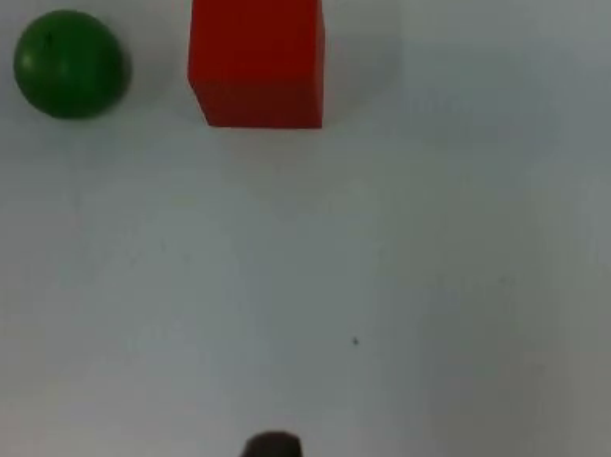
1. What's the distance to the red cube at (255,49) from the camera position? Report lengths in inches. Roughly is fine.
14 in
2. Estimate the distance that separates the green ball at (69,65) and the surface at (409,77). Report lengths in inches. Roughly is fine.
5 in
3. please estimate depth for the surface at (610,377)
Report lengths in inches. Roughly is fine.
14 in
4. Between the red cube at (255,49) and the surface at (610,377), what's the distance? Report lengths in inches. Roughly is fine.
7 in
